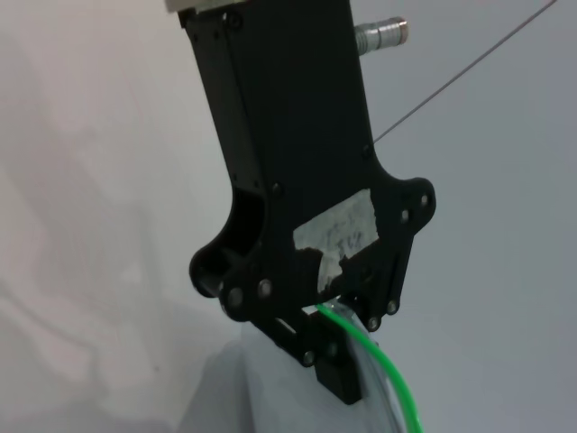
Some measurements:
the spot at pixel (138, 182) compared to the spot at pixel (301, 147), nearer	the spot at pixel (301, 147)
depth reading for the spot at pixel (540, 257)	38.5 cm
deeper of the spot at pixel (470, 152) and the spot at pixel (525, 331)	the spot at pixel (470, 152)
the spot at pixel (380, 195) z-depth	15.9 cm
depth reading for the spot at pixel (288, 201)	14.3 cm
the spot at pixel (301, 147) to the spot at pixel (138, 182) straight line	16.6 cm
